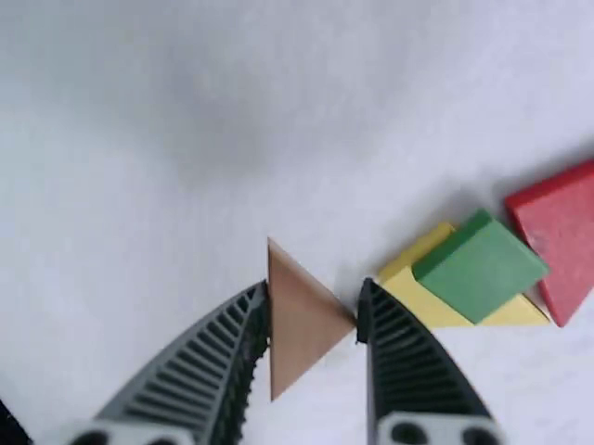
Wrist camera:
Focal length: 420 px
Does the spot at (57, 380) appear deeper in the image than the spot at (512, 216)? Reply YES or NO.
YES
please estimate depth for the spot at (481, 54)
The spot at (481, 54) sits about 13 centimetres away.
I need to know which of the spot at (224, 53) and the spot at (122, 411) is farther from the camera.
The spot at (224, 53) is farther.
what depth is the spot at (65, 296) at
It's 18 centimetres away.
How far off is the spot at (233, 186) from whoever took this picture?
Depth: 15 centimetres.
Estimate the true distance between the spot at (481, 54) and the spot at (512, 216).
Best guess: 6 centimetres.
